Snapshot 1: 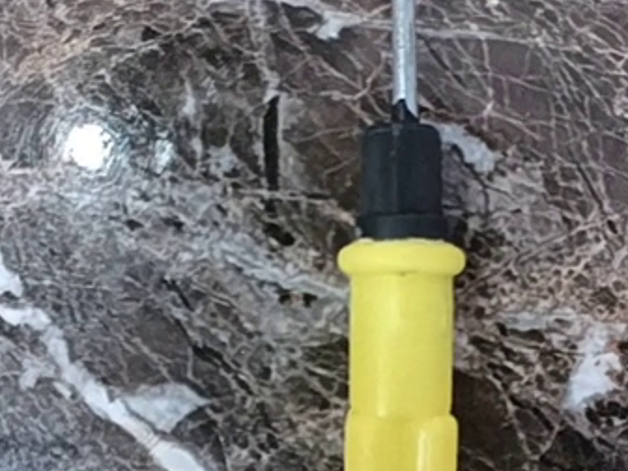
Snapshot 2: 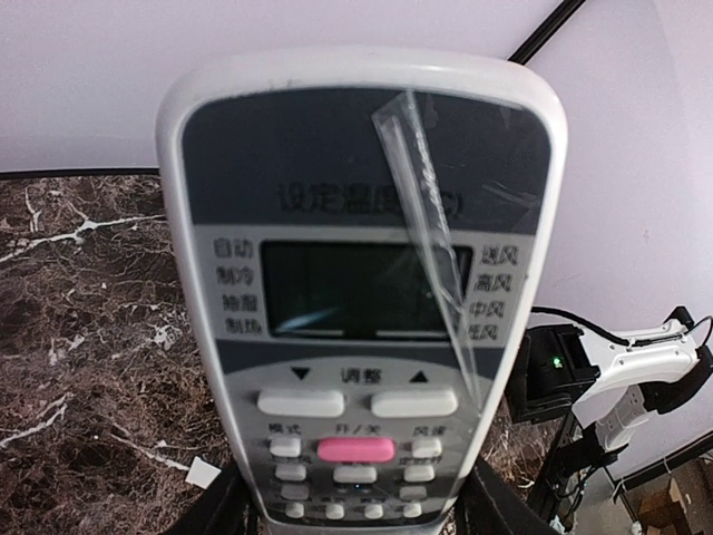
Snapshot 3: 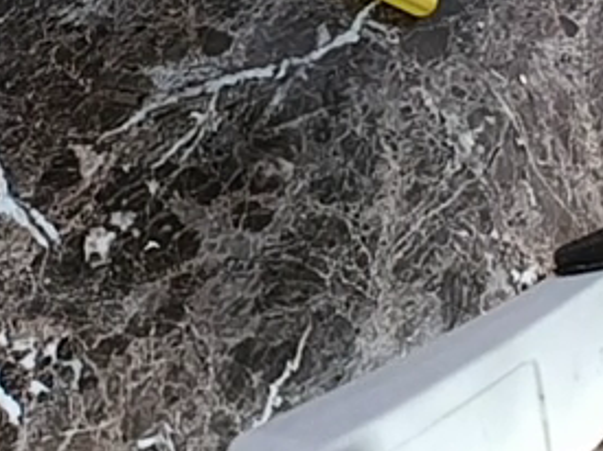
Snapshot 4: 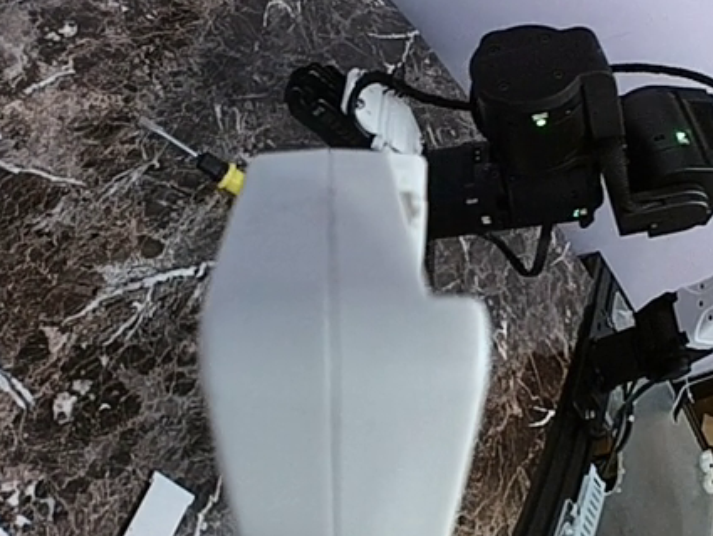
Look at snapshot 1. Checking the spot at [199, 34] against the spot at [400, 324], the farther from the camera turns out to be the spot at [199, 34].
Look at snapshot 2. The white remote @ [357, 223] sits 4.9cm from the camera.
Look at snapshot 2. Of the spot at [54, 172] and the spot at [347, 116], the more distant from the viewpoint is the spot at [54, 172].
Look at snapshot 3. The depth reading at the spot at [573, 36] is 45.7cm.
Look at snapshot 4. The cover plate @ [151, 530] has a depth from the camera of 26.3cm.
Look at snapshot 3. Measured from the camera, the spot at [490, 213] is 39.2cm away.
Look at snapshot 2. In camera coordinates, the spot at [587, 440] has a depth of 56.5cm.
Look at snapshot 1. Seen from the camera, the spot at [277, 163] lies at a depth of 11.0cm.
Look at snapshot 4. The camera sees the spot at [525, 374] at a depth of 55.6cm.
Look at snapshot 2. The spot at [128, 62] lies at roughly 35.2cm from the camera.
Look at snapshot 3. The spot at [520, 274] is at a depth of 39.3cm.
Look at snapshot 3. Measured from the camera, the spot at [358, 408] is 11.0cm away.
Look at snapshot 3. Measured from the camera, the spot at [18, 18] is 30.3cm away.
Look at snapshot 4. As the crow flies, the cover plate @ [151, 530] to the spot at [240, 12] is 42.0cm.
